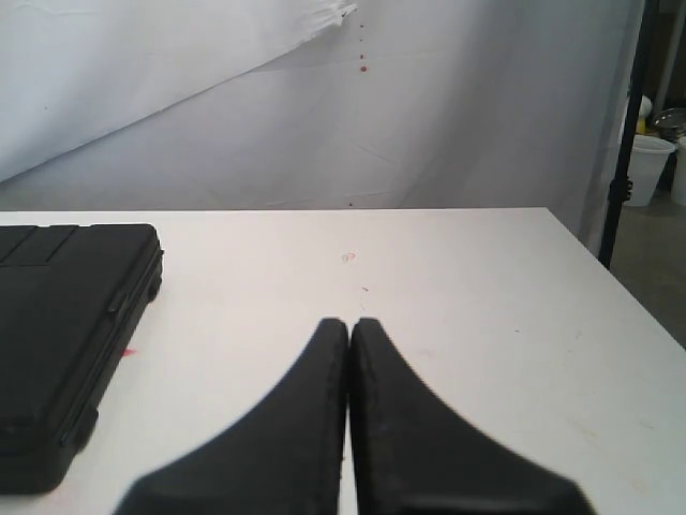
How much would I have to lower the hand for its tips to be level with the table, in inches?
8.0 in
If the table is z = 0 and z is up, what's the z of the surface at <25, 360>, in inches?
2.3 in
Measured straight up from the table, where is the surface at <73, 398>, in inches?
1.7 in
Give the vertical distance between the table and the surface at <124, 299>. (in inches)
1.7 in
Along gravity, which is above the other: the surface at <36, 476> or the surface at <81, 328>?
The surface at <81, 328>
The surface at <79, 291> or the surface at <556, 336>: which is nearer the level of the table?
The surface at <556, 336>
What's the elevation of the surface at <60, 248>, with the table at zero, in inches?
2.3 in
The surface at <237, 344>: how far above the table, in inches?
0.0 in
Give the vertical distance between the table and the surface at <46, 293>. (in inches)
2.3 in
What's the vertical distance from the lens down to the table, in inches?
11.3 in
